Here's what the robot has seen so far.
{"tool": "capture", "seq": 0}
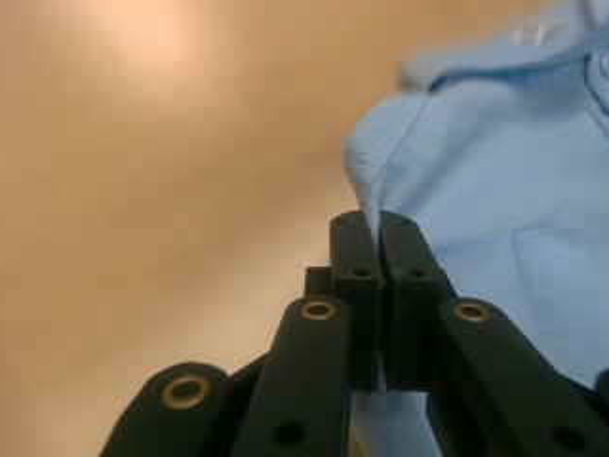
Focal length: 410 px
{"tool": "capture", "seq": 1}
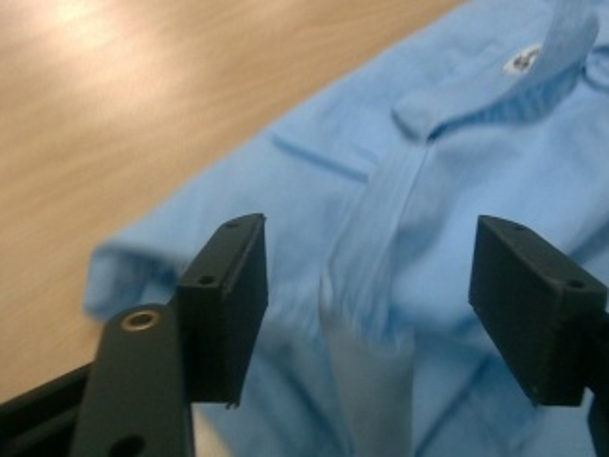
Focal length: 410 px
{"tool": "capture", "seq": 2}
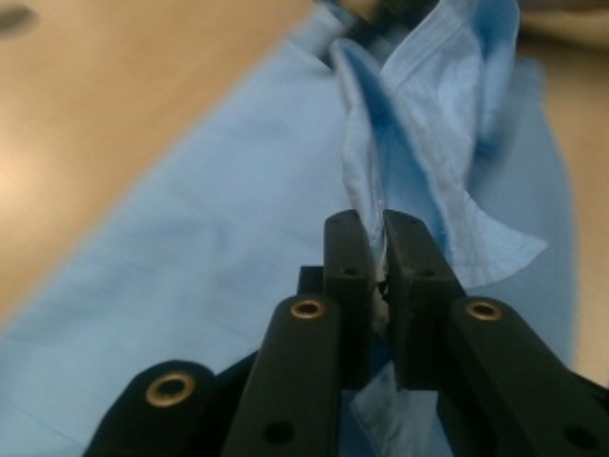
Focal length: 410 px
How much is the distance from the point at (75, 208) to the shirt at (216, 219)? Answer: approx. 8cm
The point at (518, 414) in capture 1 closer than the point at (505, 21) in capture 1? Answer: yes
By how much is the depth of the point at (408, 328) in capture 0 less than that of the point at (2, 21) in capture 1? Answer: 18cm
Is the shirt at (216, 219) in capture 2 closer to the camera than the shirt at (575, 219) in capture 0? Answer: no
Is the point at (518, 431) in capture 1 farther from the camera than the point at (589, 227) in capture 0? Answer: no
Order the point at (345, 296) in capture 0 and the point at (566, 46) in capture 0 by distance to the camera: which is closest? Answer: the point at (345, 296) in capture 0
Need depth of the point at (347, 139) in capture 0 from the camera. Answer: approx. 17cm
